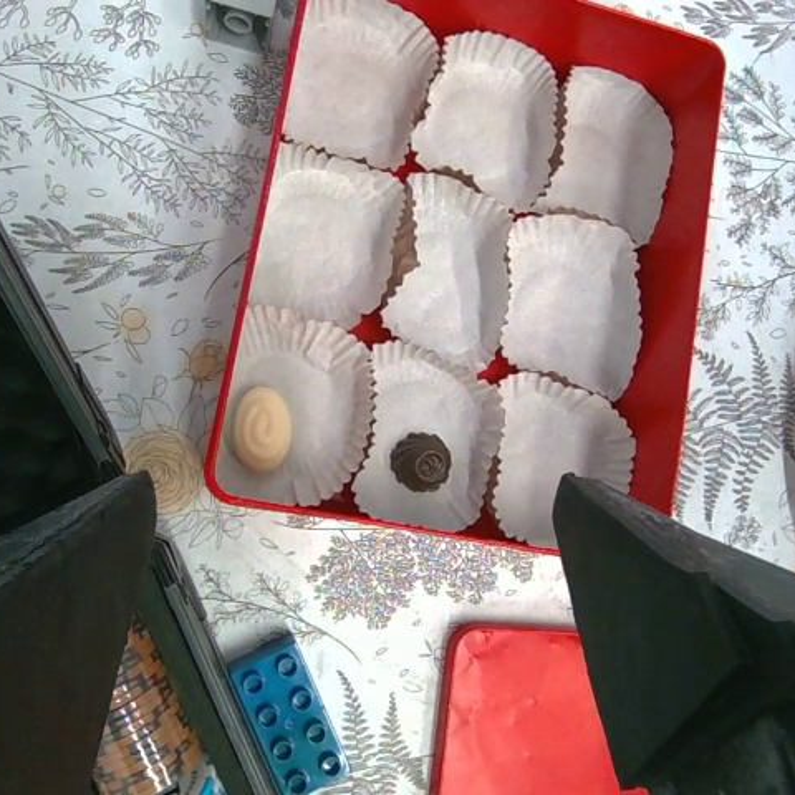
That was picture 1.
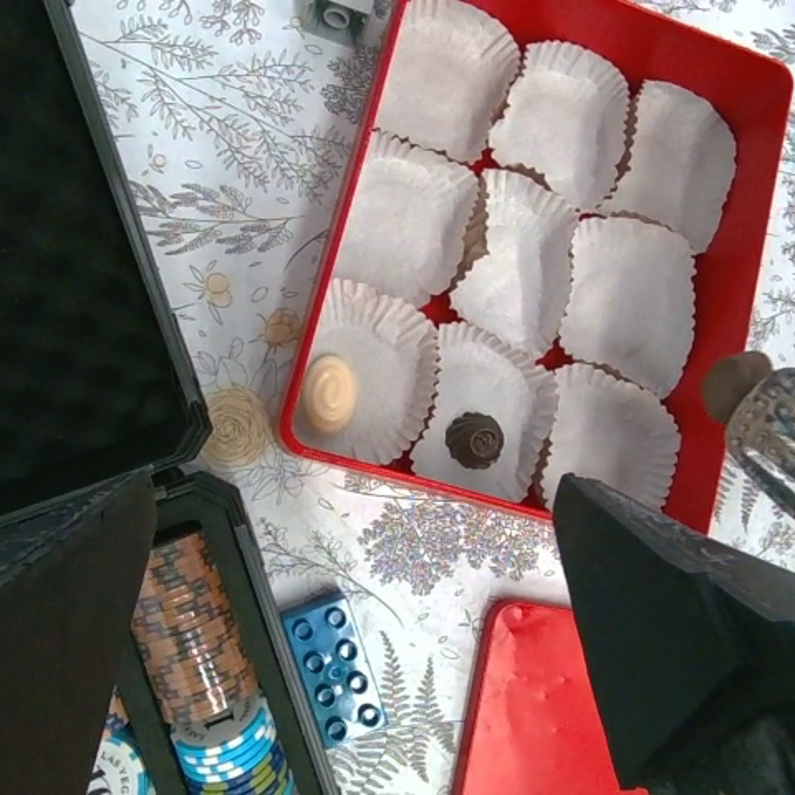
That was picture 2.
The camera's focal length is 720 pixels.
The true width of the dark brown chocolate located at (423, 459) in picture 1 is 3 centimeters.
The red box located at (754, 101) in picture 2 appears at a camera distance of 37 centimeters.
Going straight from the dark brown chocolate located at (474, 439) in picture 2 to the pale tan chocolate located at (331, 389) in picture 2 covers 7 centimeters.
